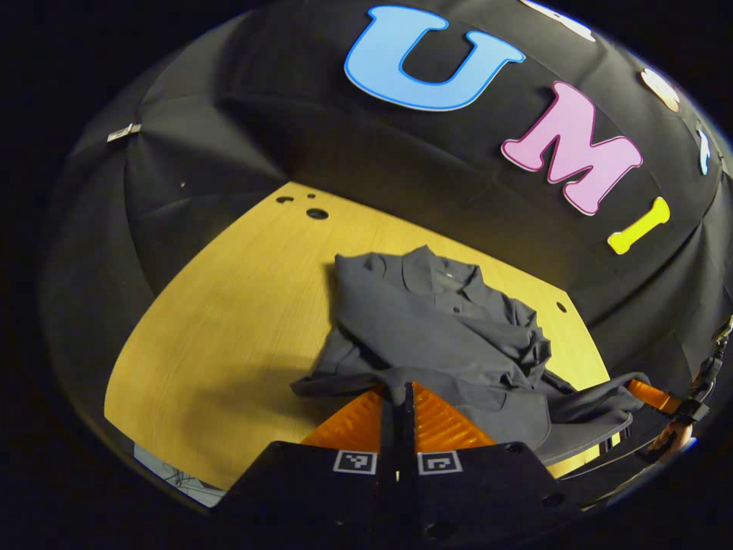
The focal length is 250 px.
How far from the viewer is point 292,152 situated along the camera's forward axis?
545 mm

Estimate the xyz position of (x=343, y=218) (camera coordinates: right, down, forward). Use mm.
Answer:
(-60, -157, 591)

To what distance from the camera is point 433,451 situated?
2.60 inches

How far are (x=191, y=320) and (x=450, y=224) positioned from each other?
0.650 meters

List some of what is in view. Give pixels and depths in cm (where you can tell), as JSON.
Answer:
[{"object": "grey garment", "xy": [438, 336]}, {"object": "wooden table", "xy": [232, 321], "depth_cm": 29.7}]

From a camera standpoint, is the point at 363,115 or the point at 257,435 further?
the point at 363,115

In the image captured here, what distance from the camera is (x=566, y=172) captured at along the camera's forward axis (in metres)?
0.381

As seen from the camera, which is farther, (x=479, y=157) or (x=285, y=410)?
(x=479, y=157)

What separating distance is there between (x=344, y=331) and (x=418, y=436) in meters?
0.258

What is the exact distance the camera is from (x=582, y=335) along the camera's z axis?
0.560 meters

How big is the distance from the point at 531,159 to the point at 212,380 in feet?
2.364

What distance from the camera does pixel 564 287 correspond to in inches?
27.78

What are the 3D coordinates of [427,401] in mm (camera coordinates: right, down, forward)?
(30, 75, 109)

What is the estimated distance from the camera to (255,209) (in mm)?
518

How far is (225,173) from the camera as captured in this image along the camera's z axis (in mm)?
533

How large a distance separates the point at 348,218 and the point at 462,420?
576 millimetres

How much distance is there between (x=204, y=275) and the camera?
33.3cm

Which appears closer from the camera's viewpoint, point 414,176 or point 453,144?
point 453,144
